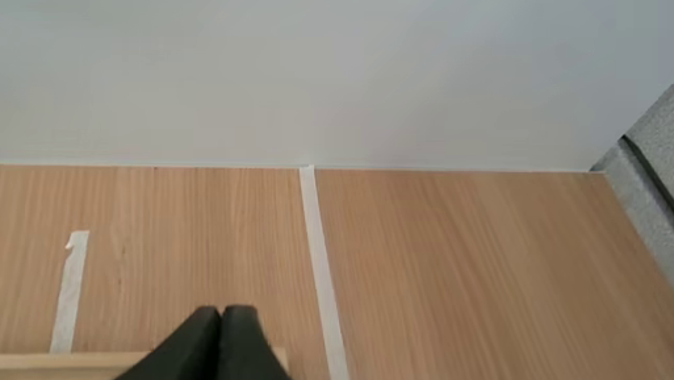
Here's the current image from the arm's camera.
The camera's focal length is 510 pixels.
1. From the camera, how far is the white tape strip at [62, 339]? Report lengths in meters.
approx. 0.301 m
